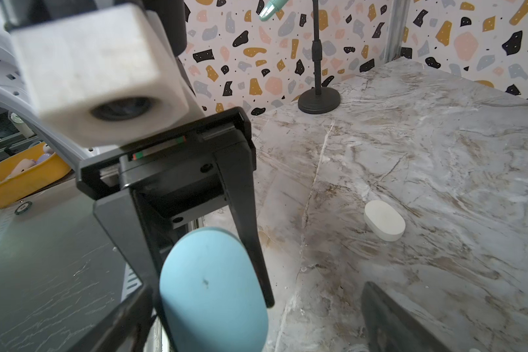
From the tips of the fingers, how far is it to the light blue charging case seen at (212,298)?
Something like 1.9 cm.
